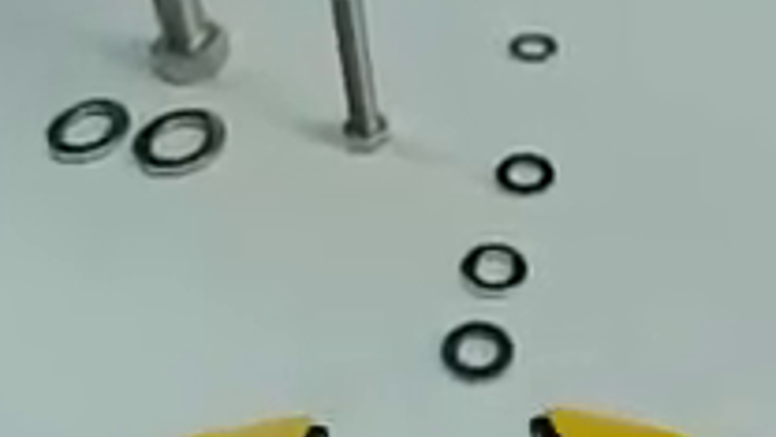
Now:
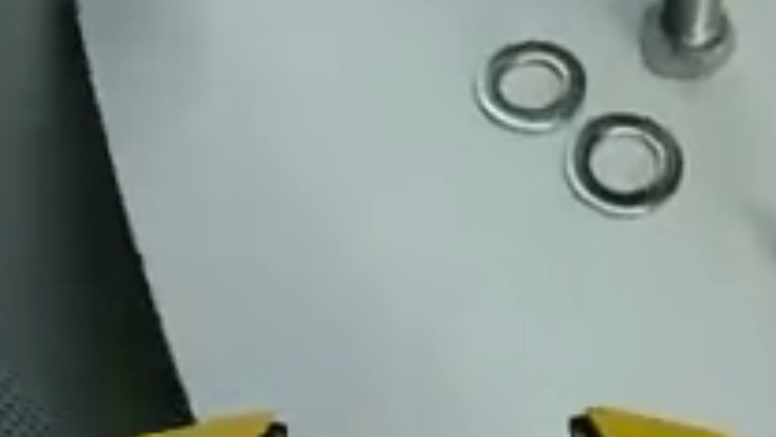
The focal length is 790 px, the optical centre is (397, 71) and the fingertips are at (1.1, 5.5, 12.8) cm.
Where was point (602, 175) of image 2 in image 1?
[164, 155]
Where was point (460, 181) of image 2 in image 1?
[55, 209]
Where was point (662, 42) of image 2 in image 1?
[173, 59]
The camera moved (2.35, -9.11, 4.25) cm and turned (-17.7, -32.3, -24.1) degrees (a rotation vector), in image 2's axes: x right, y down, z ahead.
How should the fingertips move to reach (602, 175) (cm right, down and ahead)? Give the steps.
Match in image 1: (164, 155)
Lens distortion: small
With the camera's turn undone = (164, 155) rotated by (17.7, 32.3, 24.1) degrees = (651, -99)
Disparity in y = -99 − 175 = -274 px
Pixels from centre = -99 − 71 = -170 px
Depth = (focal length × move down − pixels from centre × move ahead) / disparity = (790 × (-9.11) − (-170) × 4.25) / (-274) = (-7196.9 − (-722.5)) / (-274) = -6474.4 / (-274) = 23.6 cm
Right of the camera ≈ 6.3 cm
Down from the camera ≈ 3.2 cm
From the fingertips = (right, down, depth) − fingertips = (6.3, 3.2, 23.6) − (1.1, 5.5, 12.8) = (5.2, -2.3, 10.8) cm
Between the fingers? no
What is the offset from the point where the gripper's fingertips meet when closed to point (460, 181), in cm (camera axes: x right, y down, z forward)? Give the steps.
Match in image 1: (55, 209)
Lens distortion: large, but it has little effect on this depth
With the camera's turn undone = (55, 209) rotated by (17.7, 32.3, 24.1) degrees = (537, -88)
Disparity in y = -88 − 181 = -269 px
Pixels from centre = -88 − 71 = -159 px
Depth = (focal length × move down − pixels from centre × move ahead) / disparity = (790 × (-9.11) − (-159) × 4.25) / (-269) = (-7196.9 − (-675.75)) / (-269) = -6521.15 / (-269) = 24.2 cm
Right of the camera = (x − centre x) × depth / focal length = (460 − 397) × 24.2 / 790 = 1.9 cm
Down from the camera = (y − centre y) × depth / focal length = (181 − 71) × 24.2 / 790 = 3.4 cm
From the fingertips = (right, down, depth) − fingertips = (1.9, 3.4, 24.2) − (1.1, 5.5, 12.8) = (0.8, -2.1, 11.4) cm
Between the fingers? no
